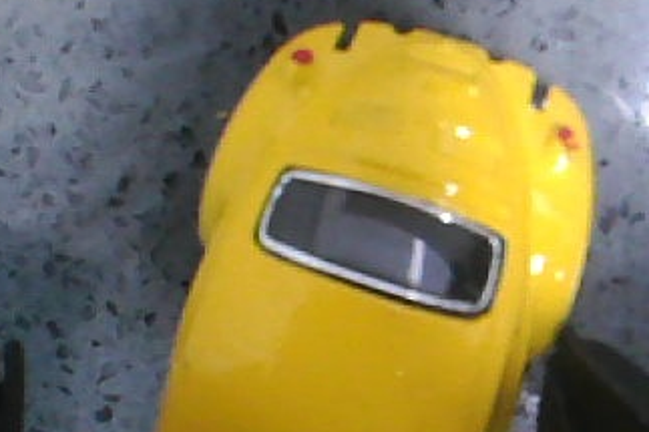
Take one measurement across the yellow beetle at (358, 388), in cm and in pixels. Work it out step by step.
Physical size ≈ 3.8 cm
Edges: (177, 339), (508, 429)
Size in the image = √((508 − 177)² + (429 − 339)²) = 343 px
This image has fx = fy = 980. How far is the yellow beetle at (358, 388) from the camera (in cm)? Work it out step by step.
Depth = focal length × physical size / size in the image = 980 × 3.8 / 343 = 10.9 cm
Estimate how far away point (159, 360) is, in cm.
14.9
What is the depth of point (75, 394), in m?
0.154
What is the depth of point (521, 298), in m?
0.105
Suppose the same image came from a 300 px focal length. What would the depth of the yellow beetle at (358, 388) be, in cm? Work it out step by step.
Depth = focal length × physical size / size in the image = 300 × 3.8 / 343 = 3.3 cm
